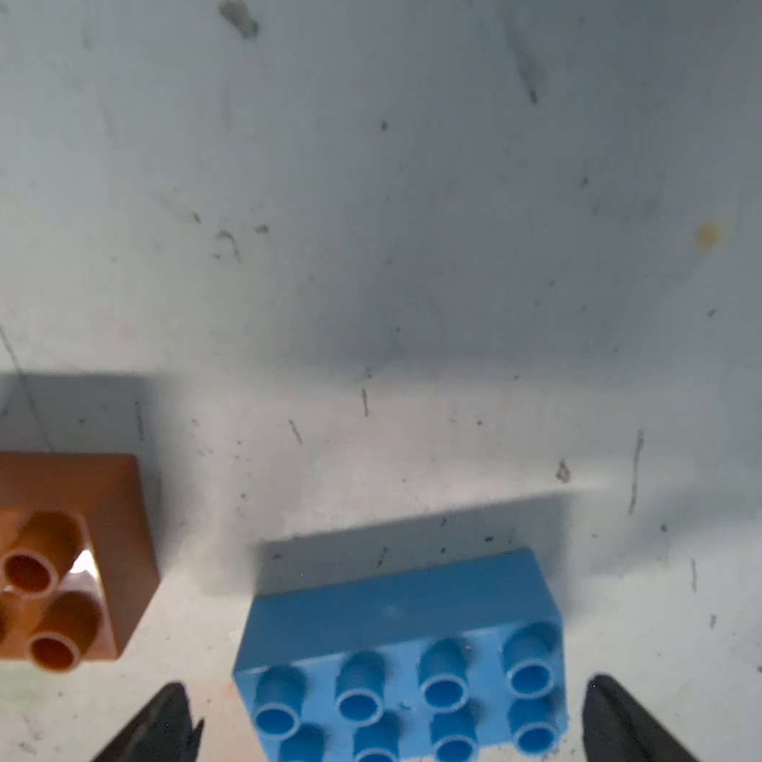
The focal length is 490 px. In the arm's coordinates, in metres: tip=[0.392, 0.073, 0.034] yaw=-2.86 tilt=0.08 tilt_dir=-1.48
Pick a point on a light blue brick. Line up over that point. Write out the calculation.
Light blue brick: at (401, 686)
Going straight down, the gripper lands at: (379, 698)
Gap right in the picture ≈ 0.004 m
Gap up in the picture ≈ 0.000 m
Picture right, in the arm's axes = (cos(yaw), sin(yaw)) = (cos(-2.86), sin(-2.86)) = (-0.961, -0.278)
Picture up, in the arm's axes = (-sin(yaw), cos(yaw)) = (0.278, -0.961)
Move = gap right * picture right + gap up * picture up = 0.004 * (-0.961, -0.278) + 0.000 * (0.278, -0.961) = (-0.004, -0.001) m
Target = tip + move = (0.392, 0.073) + (-0.004, -0.001) = (0.388, 0.072) m
Length of the move = sqrt((-0.004)^2 + (-0.001)^2) = 0.004 m
Lined up before moving (within 0.02 m)? 0.004 < 0.02, so yes
